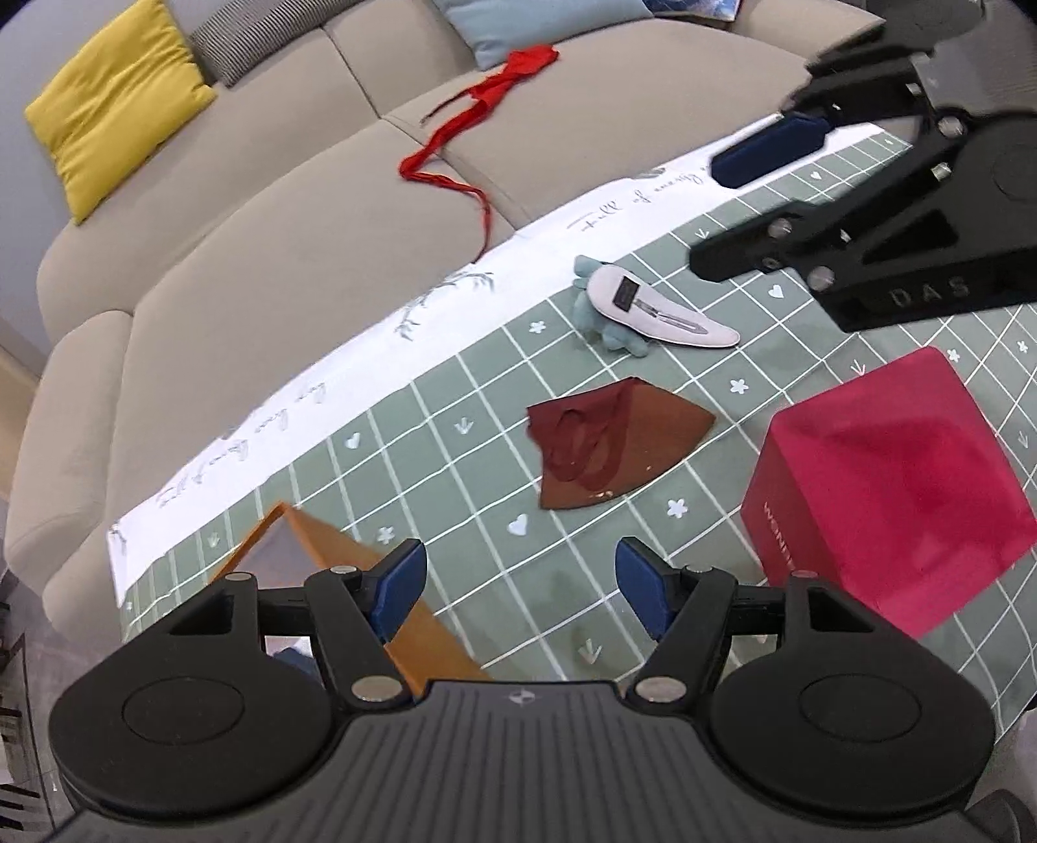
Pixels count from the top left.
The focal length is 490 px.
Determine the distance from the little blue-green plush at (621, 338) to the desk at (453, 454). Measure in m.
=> ~0.157 m
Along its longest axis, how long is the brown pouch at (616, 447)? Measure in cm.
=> close to 12.7 cm
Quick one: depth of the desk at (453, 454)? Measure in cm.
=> Roughly 37.3 cm.
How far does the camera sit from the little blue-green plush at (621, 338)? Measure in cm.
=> 36.1 cm, roughly.
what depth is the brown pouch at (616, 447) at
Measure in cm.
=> Looks like 33.2 cm.
